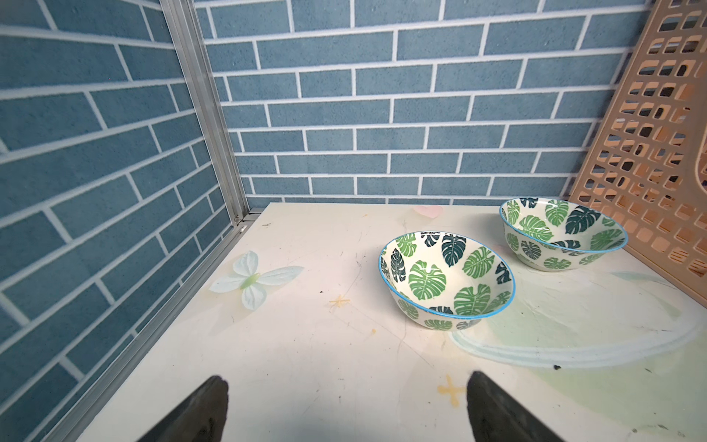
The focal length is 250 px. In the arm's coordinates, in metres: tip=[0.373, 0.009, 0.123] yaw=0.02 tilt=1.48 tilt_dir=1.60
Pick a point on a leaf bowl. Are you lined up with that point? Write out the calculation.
Leaf bowl: at (450, 281)
Going straight down, the gripper lands: below the picture
Error right in the picture ≈ 0.118 m
Error up in the picture ≈ 0.163 m
Picture right, in the arm's axes = (cos(yaw), sin(yaw)) = (cos(0.02), sin(0.02)) = (1.000, 0.020)
Picture up, in the arm's axes = (-sin(yaw), cos(yaw)) = (-0.020, 1.000)
Move = error right × picture right + error up × picture up = 0.118 × (1.000, 0.020) + 0.163 × (-0.020, 1.000) = (0.115, 0.165) m
Goal = tip + move = (0.373, 0.009) + (0.115, 0.165) = (0.488, 0.174) m
Length of the move = √(0.115² + 0.165²) = 0.201 m
Lined up (within 0.02 m)? 0.201 ≥ 0.02, so no
